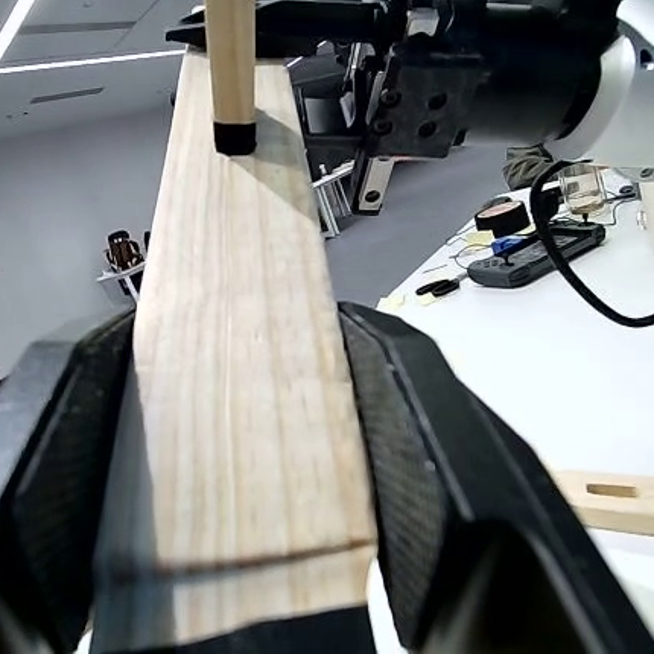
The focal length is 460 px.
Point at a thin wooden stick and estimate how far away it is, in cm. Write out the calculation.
Location: (227, 14)
Opposite edges: (204, 40), (254, 39)
Size in the image = sqrt((254 - 204)^2 + (40 - 39)^2) = 50 px
Physical size ≈ 1.2 cm
Depth = focal length * physical size / size in the image = 460 * 1.2 / 50 = 11.0 cm
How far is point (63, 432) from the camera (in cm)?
6.0
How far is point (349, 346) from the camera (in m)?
0.09
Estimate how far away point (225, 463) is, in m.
0.07
